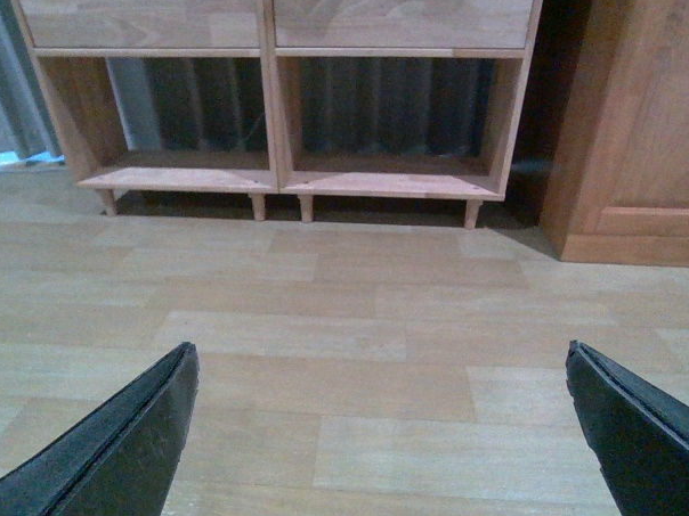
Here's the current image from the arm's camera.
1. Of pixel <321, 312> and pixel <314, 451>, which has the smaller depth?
pixel <314, 451>
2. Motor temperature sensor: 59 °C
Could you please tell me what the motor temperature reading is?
The motor temperature reading is 59 °C.
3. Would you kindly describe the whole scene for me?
The photo shows an indoor room seen from low down, with a clear stretch of pale plank flooring in front. At the back are two light units with open compartments and short legs, with grey curtains behind them, and a darker cabinet stands on the right. Two dark gripper fingers reach in from the lower corners.
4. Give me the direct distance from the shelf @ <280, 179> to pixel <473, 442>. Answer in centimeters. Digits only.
81.7
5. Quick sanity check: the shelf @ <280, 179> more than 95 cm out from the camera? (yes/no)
Yes.
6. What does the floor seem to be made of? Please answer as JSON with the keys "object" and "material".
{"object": "floor", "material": "wood or wood-look planks"}
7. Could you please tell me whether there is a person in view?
No, there is no person in view.
